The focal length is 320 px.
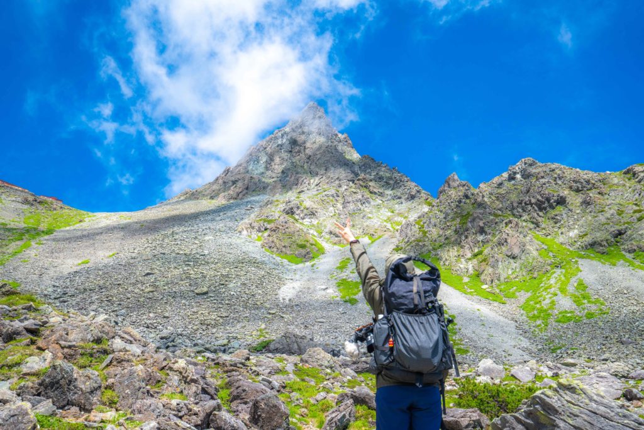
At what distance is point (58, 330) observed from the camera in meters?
16.8

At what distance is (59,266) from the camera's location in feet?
205

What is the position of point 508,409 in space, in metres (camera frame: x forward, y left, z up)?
(12.71, -7.32, -7.63)

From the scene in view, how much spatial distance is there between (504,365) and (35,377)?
37.3 meters

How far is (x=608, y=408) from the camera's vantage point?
26.2 feet

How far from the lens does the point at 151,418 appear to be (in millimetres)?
9852

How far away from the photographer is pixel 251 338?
39.4 metres

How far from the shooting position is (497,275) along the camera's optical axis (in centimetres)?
6925

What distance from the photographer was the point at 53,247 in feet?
253

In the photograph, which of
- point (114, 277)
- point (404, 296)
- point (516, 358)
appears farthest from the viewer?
point (114, 277)

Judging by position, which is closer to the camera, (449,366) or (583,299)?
(449,366)

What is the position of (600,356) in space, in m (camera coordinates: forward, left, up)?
(32.72, -28.13, -14.30)

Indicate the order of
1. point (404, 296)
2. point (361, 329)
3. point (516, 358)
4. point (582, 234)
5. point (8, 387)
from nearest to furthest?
1. point (404, 296)
2. point (361, 329)
3. point (8, 387)
4. point (516, 358)
5. point (582, 234)

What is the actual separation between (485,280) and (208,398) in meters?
68.8

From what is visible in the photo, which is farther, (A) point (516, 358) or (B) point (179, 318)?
(B) point (179, 318)

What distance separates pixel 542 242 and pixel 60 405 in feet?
296

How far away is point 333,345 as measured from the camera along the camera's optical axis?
3709cm

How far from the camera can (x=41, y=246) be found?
77.6 meters

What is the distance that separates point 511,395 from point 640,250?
70.8 metres

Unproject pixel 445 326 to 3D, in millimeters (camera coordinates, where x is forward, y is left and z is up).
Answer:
(5641, -2154, -1940)

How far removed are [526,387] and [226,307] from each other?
43231 millimetres

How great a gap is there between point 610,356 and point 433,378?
39.3 m

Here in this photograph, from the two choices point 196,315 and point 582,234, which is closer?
point 196,315
